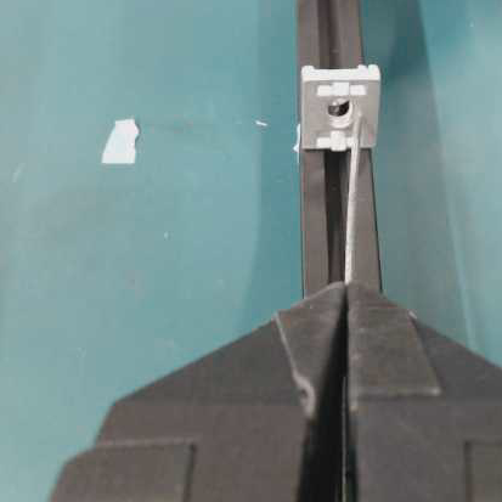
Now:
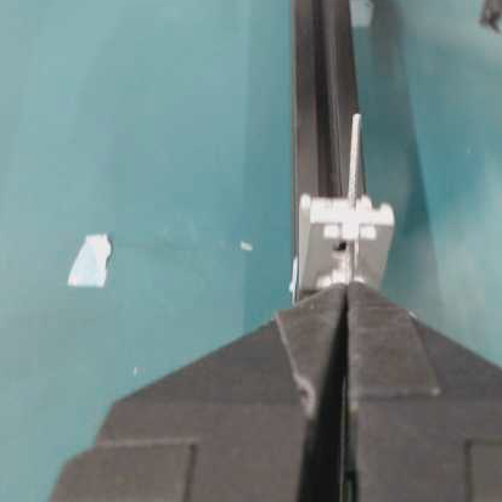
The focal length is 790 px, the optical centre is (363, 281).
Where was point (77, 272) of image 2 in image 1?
[109, 153]
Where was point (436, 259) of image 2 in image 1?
[440, 128]
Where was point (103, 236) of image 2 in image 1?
[131, 120]
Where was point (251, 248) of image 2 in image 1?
[266, 125]
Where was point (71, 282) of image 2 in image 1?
[104, 162]
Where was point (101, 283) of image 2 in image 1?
[131, 162]
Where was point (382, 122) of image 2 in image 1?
[388, 1]
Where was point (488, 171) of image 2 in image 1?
[490, 43]
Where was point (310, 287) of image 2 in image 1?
[312, 147]
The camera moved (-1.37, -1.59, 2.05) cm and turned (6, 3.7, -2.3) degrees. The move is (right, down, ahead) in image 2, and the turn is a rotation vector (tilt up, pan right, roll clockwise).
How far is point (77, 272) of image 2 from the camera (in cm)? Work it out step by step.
Match in image 1: (109, 153)
Lens distortion: small
Corrected for the turn = (109, 153) rotated by (-6, -3.7, 2.3) degrees = (59, 224)
Disparity in y = 224 − 272 = -48 px
Pixels from centre = 224 − 281 = -57 px
Depth = (focal length × move down − pixels from centre × move ahead) / disparity = (790 × (-1.59) − (-57) × 2.05) / (-48) = (-1256.1 − (-116.85)) / (-48) = -1139.25 / (-48) = 23.7 cm
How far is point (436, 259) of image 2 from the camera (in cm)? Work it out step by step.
Match in image 1: (440, 128)
Lens distortion: small
Corrected for the turn = (440, 128) rotated by (-6, -3.7, 2.3) degrees = (392, 215)
Disparity in x = 392 − 436 = -44 px
Pixels from centre = 392 − 363 = 29 px
Depth = (focal length × move right − pixels from centre × move ahead) / disparity = (790 × (-1.37) − 29 × 2.05) / (-44) = (-1082.3 − 59.45) / (-44) = -1141.75 / (-44) = 25.9 cm
